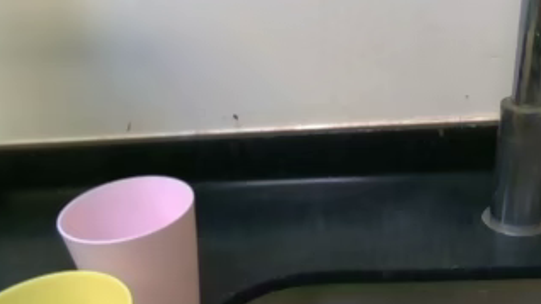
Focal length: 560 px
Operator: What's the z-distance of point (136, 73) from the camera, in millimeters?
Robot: 499 mm.
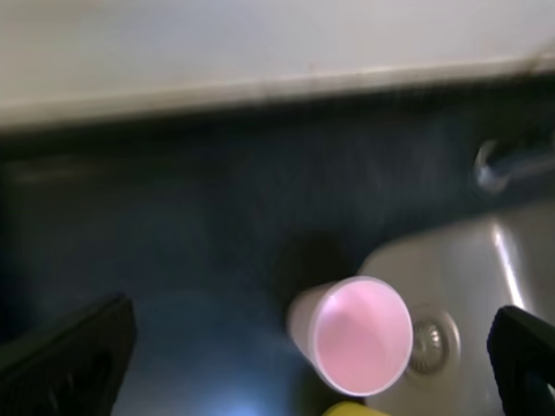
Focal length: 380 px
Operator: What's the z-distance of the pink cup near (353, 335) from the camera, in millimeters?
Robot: 266 mm.
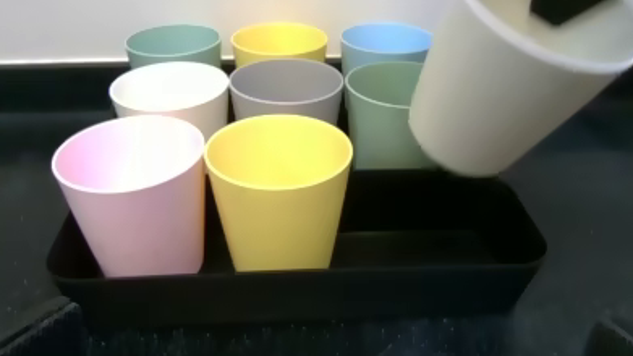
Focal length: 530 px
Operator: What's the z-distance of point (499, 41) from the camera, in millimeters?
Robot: 196 mm.
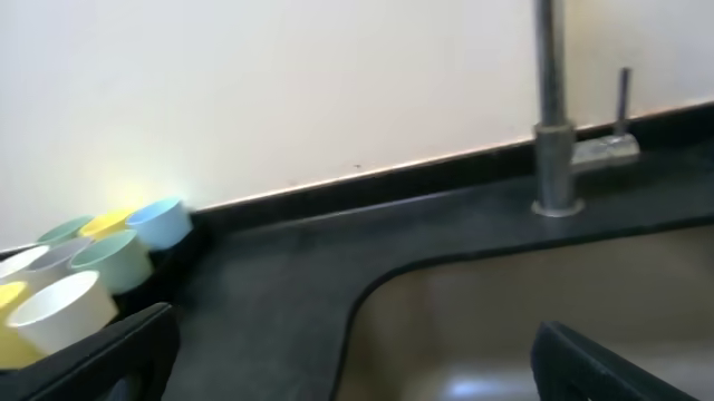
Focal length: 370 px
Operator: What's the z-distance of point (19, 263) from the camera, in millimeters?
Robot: 484 mm.
